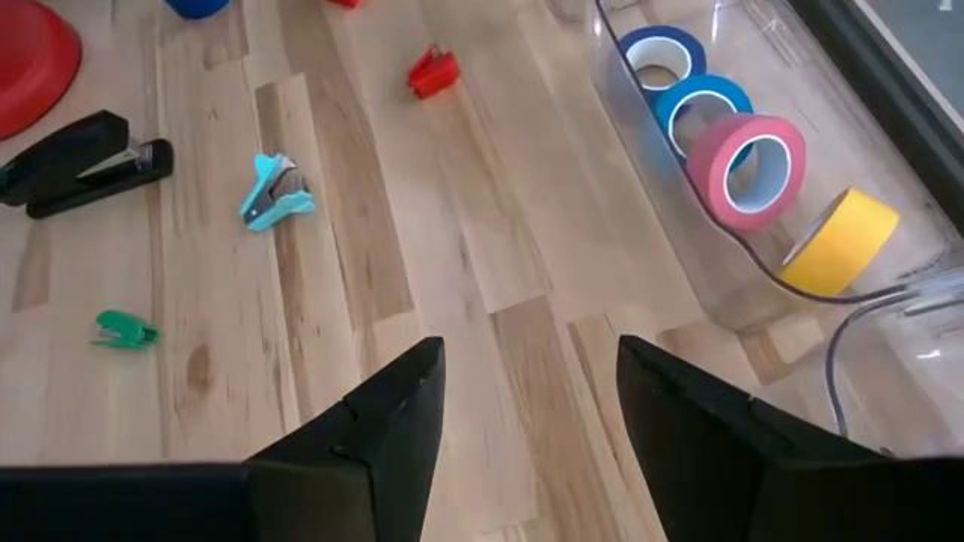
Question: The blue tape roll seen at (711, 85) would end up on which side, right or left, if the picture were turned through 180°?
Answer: Left

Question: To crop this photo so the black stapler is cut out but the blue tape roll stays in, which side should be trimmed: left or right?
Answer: Left

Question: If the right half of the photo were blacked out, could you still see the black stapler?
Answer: Yes

